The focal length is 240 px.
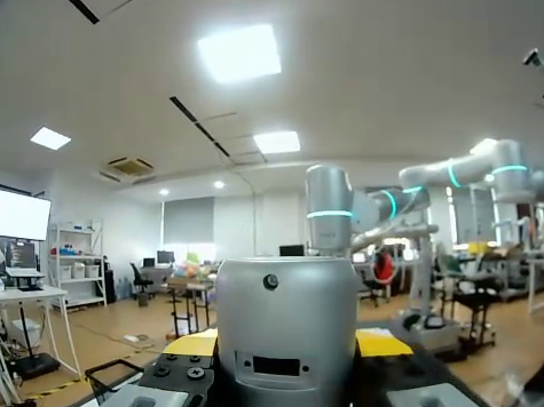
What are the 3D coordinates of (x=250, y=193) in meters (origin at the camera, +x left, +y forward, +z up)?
(0.491, 5.471, 0.222)

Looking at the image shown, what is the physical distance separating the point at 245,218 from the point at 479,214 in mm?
4946

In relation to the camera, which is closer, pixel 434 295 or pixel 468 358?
pixel 468 358

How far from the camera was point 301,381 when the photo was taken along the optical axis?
0.061m

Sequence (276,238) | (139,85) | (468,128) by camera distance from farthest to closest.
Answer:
(276,238) > (468,128) > (139,85)

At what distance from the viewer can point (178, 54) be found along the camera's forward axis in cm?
166.2

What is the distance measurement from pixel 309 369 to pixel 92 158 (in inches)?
174.89

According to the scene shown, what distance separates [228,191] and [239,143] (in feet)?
6.863

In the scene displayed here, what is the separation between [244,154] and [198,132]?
1.041 metres

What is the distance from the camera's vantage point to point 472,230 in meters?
3.479

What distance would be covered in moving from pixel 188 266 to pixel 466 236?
4.795 meters

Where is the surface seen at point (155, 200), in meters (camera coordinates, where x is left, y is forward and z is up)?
(2.977, 5.690, 0.131)

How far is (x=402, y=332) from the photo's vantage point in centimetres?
59.1

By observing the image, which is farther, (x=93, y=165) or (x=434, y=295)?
(x=93, y=165)

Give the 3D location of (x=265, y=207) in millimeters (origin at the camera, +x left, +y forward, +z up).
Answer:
(151, 5348, -88)

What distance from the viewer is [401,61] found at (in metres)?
1.708

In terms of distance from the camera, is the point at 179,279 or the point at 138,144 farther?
the point at 138,144

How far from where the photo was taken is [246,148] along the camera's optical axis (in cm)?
370.8

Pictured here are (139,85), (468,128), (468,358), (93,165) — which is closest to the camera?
(468,358)

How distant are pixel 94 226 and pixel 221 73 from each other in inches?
167.07

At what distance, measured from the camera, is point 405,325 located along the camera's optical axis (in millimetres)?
1932

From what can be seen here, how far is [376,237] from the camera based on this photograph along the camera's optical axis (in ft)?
5.192

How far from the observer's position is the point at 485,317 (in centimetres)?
136.7
